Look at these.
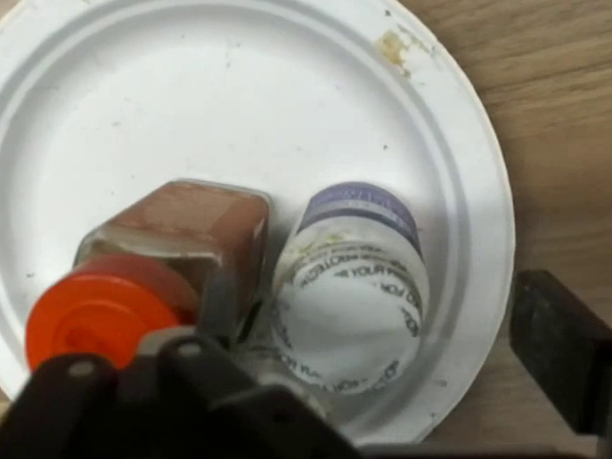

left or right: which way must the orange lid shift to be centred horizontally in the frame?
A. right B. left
A.
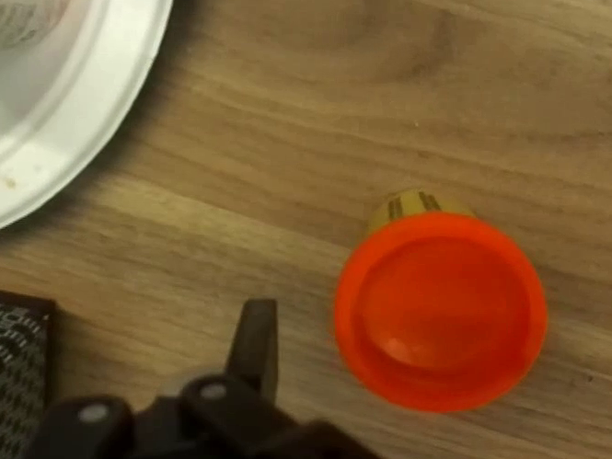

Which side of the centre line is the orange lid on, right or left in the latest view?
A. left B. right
B.
